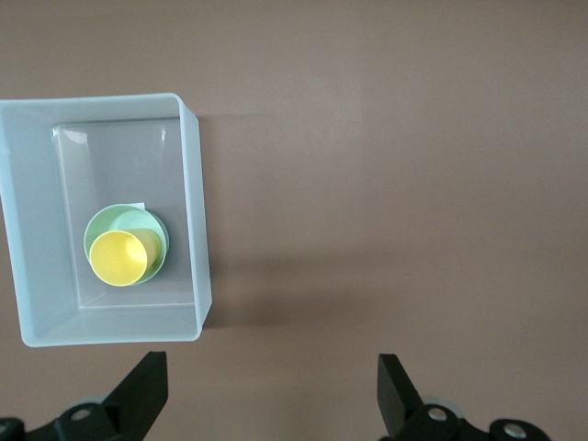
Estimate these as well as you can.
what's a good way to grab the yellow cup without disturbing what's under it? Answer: pinch its rim, lift straight up
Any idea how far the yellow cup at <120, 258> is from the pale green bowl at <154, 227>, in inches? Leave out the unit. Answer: 3.0
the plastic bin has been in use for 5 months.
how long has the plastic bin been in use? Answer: it's been in use for 5 months.
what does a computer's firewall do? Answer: filters network traffic
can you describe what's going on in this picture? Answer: a pale, see-through bin sits on a plain brown surface, with a yellow cup resting in a light green bowl inside it. two black gripper fingers poke in from the bottom edge, and the rest of the surface is empty.
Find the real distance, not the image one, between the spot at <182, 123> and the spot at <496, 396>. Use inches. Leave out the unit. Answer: 25.9
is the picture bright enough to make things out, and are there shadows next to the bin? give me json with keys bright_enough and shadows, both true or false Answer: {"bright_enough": true, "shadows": true}
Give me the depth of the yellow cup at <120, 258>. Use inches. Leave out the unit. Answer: 19.7
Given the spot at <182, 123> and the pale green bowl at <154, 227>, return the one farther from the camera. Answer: pale green bowl at <154, 227>
